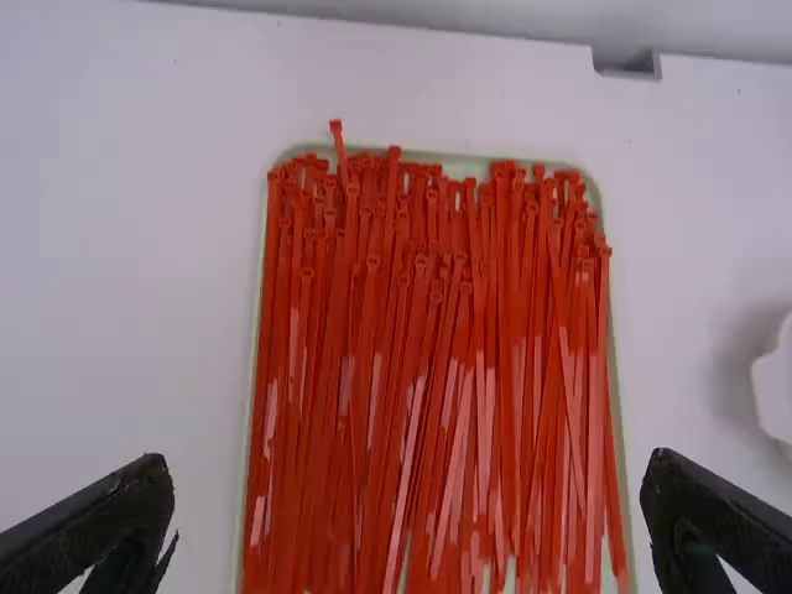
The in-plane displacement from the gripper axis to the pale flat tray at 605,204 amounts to 17 centimeters to the right and 3 centimeters down.
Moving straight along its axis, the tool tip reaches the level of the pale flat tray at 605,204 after 33 centimeters.
